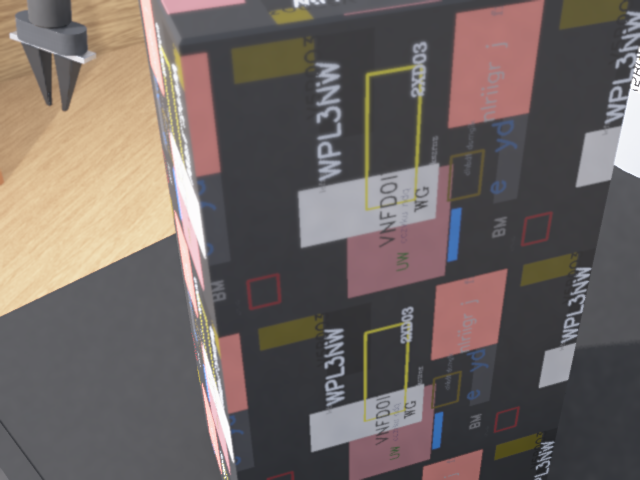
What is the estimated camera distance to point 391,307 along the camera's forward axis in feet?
0.614

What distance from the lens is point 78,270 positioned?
2.454m

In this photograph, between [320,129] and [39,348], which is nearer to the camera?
[320,129]

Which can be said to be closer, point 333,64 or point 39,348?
point 333,64

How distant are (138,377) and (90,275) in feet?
0.216

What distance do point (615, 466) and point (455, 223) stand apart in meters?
0.126

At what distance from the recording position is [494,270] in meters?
0.191

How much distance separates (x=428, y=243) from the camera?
180 mm

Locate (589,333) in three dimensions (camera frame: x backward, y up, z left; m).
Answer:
(-0.307, -0.035, -0.100)

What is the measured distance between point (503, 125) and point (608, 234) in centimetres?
20.8

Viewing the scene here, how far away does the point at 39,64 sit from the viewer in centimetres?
93.7

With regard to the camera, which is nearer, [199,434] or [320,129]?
[320,129]

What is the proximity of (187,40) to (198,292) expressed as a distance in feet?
0.251

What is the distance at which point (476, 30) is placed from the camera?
0.503ft

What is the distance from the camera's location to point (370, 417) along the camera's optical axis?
207 mm

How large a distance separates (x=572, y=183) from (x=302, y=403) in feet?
0.261

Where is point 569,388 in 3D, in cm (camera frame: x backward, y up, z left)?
(-28.6, -5.1, -8.6)

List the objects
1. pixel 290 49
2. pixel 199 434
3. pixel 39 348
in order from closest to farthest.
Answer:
pixel 290 49 < pixel 199 434 < pixel 39 348

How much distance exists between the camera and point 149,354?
305 mm

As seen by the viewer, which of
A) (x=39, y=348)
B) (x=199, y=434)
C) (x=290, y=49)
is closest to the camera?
(x=290, y=49)

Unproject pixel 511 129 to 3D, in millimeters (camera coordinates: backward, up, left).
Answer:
(-169, 22, -39)

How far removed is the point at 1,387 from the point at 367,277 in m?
0.173

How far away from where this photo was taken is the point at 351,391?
19.9cm
